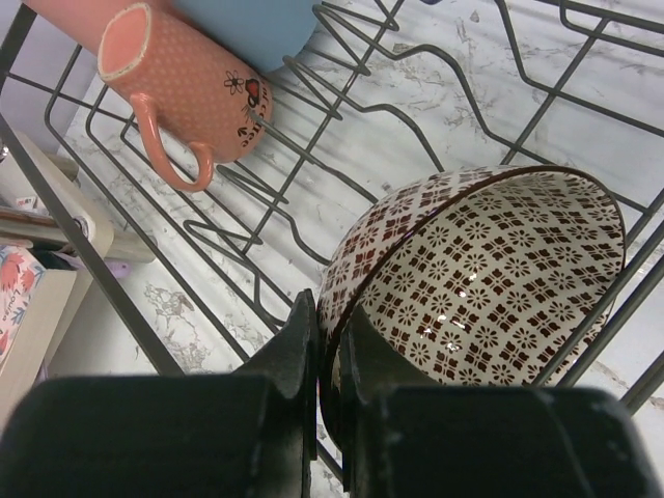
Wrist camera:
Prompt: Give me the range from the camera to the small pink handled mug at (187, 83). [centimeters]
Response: about 23.6 cm

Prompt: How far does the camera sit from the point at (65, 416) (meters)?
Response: about 0.033 m

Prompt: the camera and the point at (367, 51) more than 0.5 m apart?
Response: no

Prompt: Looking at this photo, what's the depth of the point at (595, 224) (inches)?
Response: about 5.4 in

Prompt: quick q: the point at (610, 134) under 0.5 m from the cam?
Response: yes

